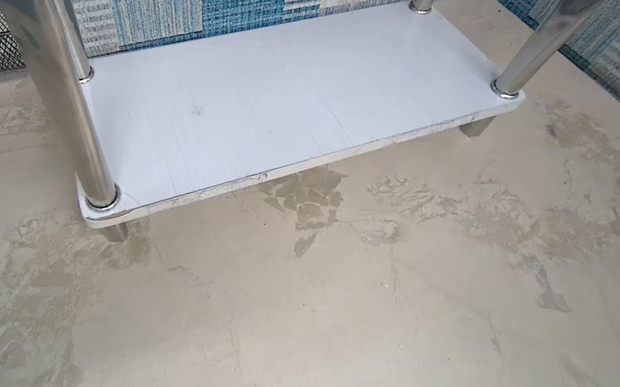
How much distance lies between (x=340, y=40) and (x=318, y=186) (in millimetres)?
180

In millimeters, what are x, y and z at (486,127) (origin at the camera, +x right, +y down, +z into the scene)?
(221, -83, 554)

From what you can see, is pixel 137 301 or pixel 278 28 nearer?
pixel 137 301

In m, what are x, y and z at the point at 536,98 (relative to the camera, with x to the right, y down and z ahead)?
(0.304, -0.127, 0.610)

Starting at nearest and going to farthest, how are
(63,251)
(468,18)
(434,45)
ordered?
1. (63,251)
2. (434,45)
3. (468,18)

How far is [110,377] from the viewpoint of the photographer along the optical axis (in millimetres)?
280

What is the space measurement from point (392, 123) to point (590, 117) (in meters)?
0.345

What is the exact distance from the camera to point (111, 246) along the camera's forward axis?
13.15 inches

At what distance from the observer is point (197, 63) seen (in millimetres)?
403

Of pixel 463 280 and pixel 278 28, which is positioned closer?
pixel 463 280

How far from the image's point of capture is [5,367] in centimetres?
25.8

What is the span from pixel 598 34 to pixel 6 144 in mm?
874

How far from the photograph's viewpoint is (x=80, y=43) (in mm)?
330

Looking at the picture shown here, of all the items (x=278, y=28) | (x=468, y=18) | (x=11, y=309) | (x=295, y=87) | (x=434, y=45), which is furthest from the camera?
(x=468, y=18)

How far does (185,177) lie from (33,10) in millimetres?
190

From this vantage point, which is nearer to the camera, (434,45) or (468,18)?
(434,45)

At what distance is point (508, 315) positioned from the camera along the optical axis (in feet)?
1.351

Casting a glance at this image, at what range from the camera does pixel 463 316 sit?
1.308 ft

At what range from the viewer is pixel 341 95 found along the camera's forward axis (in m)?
0.427

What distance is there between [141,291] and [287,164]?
0.179 metres

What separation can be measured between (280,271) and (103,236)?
0.183m

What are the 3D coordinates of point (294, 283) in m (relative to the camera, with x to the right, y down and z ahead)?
(-0.019, 0.082, 0.368)

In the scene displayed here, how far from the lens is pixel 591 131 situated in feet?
1.951
